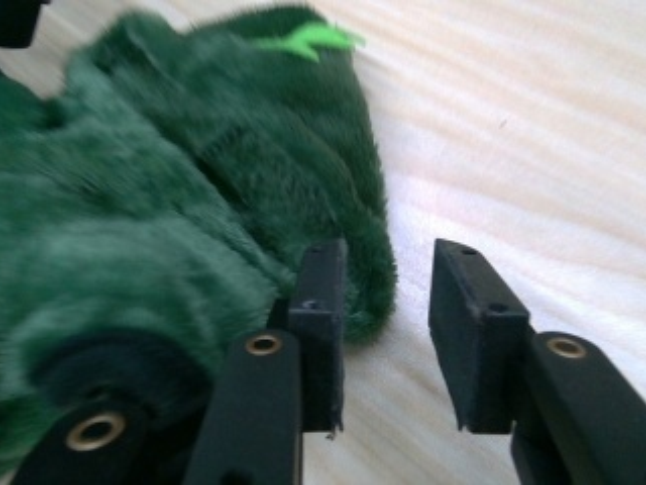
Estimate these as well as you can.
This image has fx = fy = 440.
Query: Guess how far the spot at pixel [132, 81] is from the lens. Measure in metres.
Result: In camera coordinates, the spot at pixel [132, 81] has a depth of 0.138 metres.
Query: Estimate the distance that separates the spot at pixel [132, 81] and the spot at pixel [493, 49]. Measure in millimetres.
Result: Straight-line distance, the spot at pixel [132, 81] to the spot at pixel [493, 49]: 136 millimetres.
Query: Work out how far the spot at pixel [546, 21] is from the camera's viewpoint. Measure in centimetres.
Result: The distance between the lens and the spot at pixel [546, 21] is 17.7 centimetres.
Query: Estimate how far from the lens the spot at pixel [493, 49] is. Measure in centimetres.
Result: The spot at pixel [493, 49] appears at a camera distance of 17.4 centimetres.
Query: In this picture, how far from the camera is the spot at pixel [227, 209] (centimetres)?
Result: The depth of the spot at pixel [227, 209] is 11.5 centimetres.
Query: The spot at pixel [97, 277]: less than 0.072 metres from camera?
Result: No
